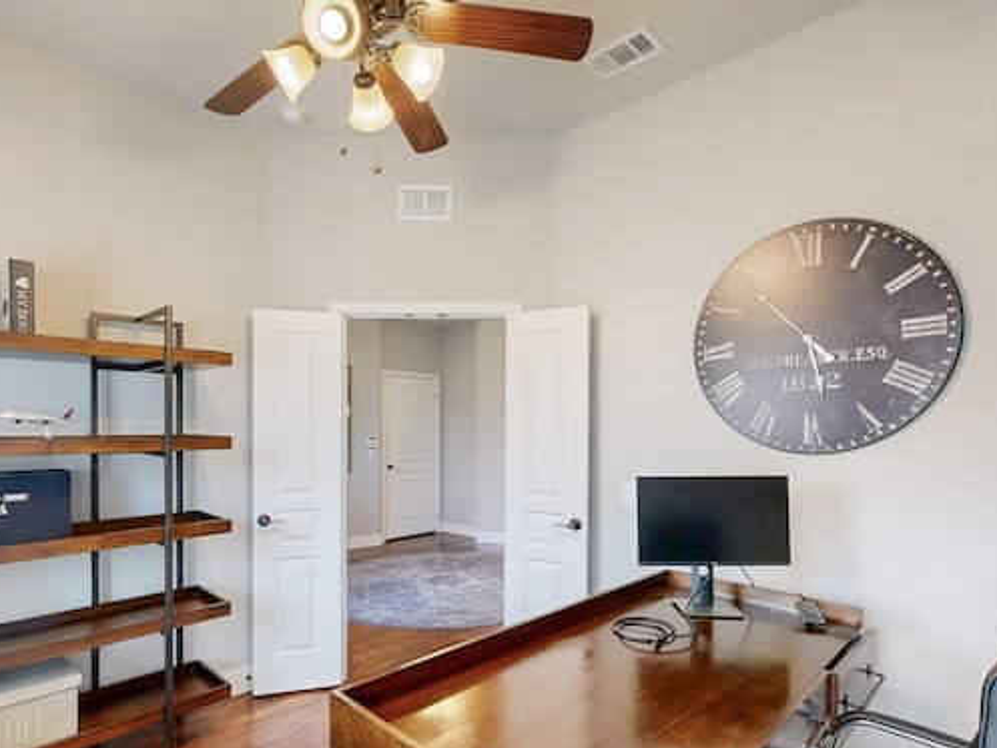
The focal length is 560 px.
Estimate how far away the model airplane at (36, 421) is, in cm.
209.5
